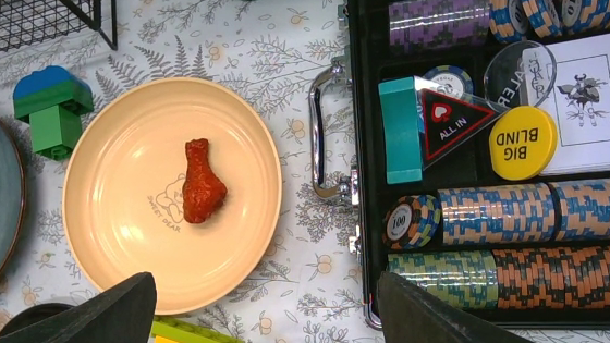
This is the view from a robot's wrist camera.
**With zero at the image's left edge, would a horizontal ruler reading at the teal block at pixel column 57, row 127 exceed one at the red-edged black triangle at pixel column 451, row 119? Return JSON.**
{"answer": "no"}

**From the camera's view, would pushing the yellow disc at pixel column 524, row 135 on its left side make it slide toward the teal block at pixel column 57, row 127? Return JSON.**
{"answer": "no"}

